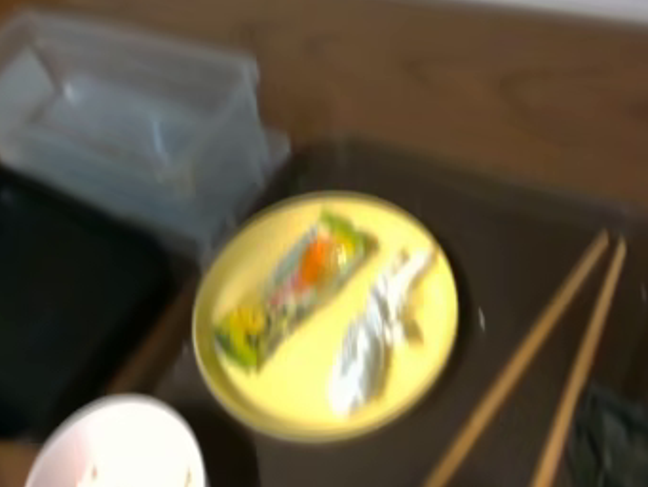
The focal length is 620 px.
Find the left/right offset of the round pale-yellow plate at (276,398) relative to the tips of the gripper. In cm, please. Answer in JSON. Positive means left. -> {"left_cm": -1.6}
Estimate the camera's range to the round pale-yellow plate. In cm, please. Answer in JSON. -> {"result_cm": 41.9}
